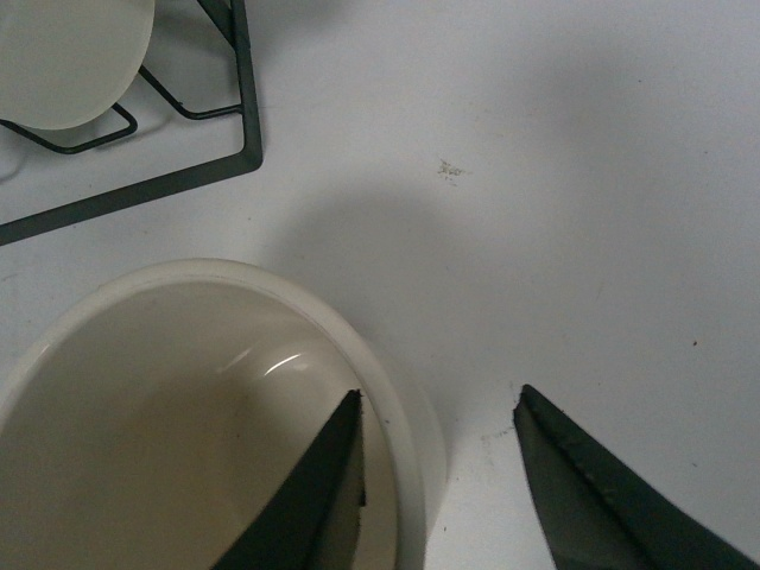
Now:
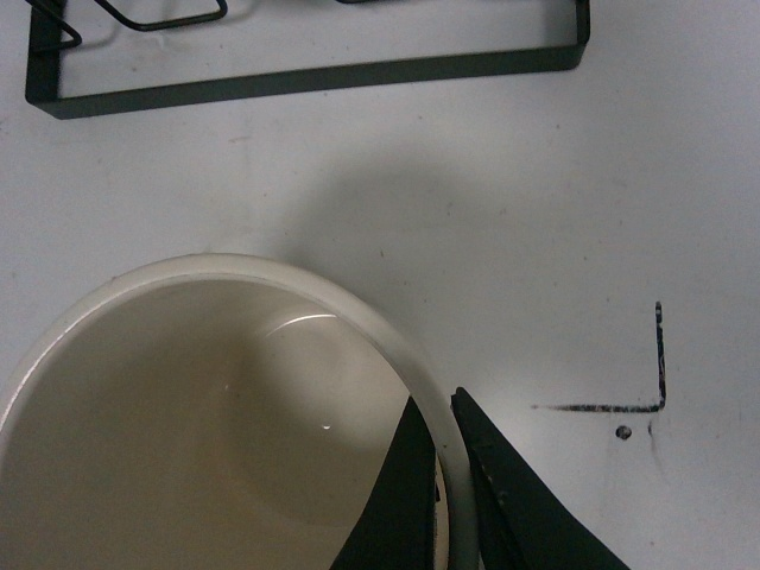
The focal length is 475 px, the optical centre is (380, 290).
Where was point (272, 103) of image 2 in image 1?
[36, 241]
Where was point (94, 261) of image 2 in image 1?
out of view
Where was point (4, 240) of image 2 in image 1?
out of view
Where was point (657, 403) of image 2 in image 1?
hidden
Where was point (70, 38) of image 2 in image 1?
out of view
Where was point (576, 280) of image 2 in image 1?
[278, 354]
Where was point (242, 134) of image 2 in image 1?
[12, 272]
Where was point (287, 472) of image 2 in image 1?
out of view
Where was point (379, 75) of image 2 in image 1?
[112, 203]
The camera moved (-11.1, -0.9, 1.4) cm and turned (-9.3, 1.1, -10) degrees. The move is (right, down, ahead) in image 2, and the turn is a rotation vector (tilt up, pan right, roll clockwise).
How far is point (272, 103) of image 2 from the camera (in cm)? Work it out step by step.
In image 1: (36, 241)
Lens distortion: small
With the camera's turn undone = (36, 241) rotated by (9.3, -1.1, 10) degrees = (29, 96)
Disparity in x = 29 - 272 = -243 px
Pixels from centre = 29 - 380 = -351 px
Depth = (focal length * move right - pixels from centre * move ahead) / disparity = (475 * (-11.1) - (-351) * 1.4) / (-243) = (-5272.5 - (-491.4)) / (-243) = -4781.1 / (-243) = 19.7 cm
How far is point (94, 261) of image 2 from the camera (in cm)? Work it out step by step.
In image 1: out of view, so can't triangulate
Depth ≈ 19.8 cm
